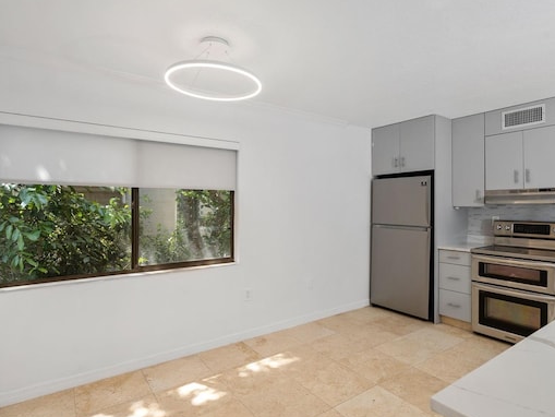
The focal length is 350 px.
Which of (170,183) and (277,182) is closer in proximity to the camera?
(170,183)

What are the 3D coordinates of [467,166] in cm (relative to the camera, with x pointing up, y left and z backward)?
(47, -211, -373)

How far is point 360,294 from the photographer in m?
4.40

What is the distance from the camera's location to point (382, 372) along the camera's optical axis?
2.71m

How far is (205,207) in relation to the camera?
3.40 meters

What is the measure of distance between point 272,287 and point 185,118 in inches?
73.2

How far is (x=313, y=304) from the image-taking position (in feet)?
13.1

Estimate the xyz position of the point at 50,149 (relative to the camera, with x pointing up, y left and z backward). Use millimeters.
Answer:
(423, 1605, -2632)

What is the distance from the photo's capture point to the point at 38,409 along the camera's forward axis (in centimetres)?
241

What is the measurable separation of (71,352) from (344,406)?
199cm

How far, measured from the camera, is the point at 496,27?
6.23 feet

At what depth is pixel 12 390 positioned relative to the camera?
249 centimetres

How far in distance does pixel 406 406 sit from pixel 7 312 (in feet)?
8.97

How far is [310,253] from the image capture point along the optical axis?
395cm

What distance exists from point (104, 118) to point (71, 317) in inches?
58.8

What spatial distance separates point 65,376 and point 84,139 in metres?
1.73

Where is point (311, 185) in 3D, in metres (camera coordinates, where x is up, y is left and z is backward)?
(0.27, -0.39, -3.94)

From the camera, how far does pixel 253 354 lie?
314cm

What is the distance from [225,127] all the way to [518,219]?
3259 mm

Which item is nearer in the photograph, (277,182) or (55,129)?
(55,129)

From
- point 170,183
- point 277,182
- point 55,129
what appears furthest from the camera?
point 277,182

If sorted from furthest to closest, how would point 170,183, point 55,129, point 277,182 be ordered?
point 277,182, point 170,183, point 55,129
